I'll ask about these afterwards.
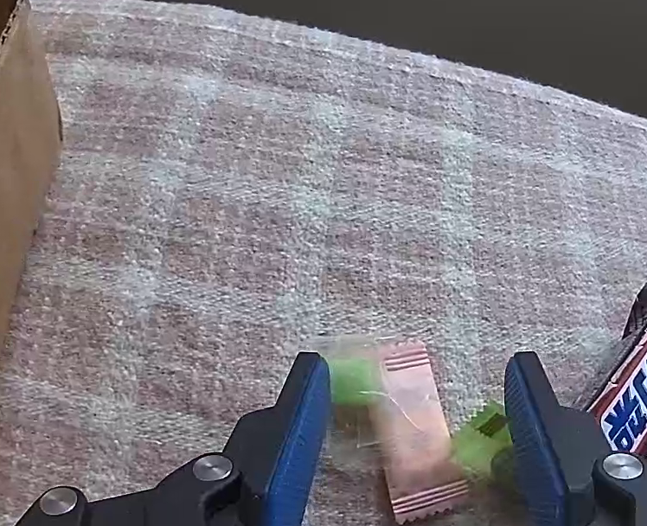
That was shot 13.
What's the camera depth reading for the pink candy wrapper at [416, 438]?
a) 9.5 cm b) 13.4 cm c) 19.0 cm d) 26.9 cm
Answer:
b
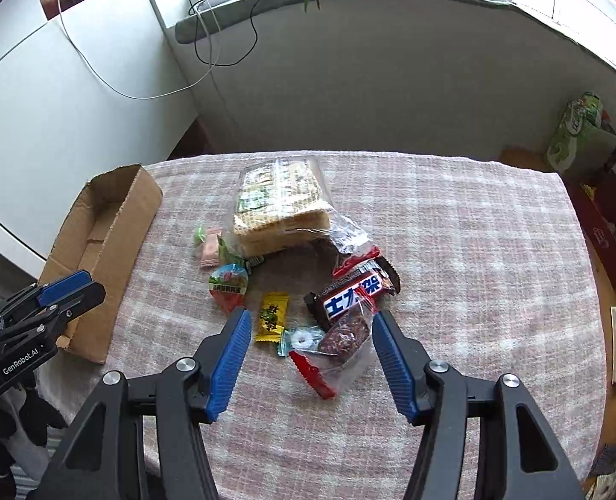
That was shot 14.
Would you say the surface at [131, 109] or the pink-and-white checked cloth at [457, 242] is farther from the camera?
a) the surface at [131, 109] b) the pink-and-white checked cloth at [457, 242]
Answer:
a
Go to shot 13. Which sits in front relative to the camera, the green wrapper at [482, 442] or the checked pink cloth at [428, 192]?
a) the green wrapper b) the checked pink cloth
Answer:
a
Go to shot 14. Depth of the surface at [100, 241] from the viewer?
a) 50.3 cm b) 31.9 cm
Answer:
b
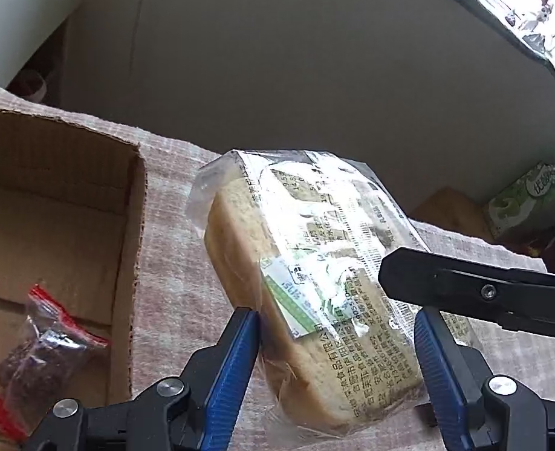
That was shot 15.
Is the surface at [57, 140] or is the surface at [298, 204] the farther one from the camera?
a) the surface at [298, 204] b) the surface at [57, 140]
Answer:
b
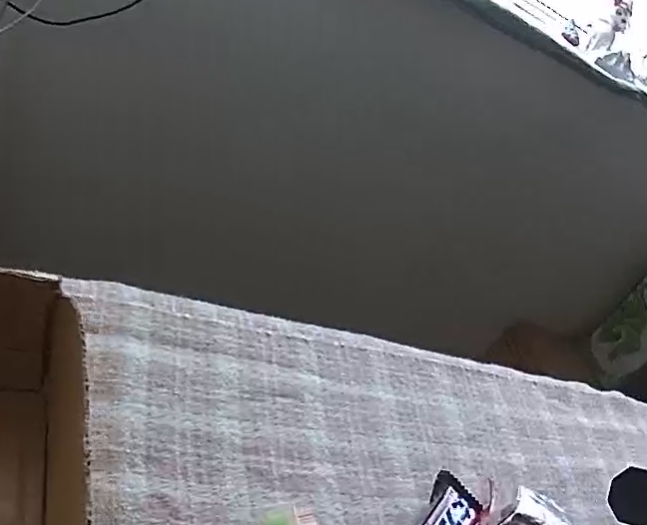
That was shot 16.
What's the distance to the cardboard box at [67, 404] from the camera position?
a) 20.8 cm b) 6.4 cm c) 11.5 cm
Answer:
a
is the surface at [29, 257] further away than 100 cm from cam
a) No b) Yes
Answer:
a
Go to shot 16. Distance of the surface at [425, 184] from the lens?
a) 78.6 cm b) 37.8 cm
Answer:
a
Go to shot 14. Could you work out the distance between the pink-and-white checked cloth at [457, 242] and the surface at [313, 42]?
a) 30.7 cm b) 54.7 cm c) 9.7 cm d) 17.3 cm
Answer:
b
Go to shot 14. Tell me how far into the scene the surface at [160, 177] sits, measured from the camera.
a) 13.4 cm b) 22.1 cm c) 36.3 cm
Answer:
c
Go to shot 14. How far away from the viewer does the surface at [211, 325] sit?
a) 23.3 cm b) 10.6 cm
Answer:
a
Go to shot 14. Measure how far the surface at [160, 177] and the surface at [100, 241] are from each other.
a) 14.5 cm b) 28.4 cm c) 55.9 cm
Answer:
a
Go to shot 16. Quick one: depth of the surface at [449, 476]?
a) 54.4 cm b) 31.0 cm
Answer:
b
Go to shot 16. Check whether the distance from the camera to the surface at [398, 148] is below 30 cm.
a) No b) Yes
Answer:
a
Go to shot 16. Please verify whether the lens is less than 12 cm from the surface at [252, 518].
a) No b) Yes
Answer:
a
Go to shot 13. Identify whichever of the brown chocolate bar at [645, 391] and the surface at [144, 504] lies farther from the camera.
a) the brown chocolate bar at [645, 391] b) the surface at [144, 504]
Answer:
a
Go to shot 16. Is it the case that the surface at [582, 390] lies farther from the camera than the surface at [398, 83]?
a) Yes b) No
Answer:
b
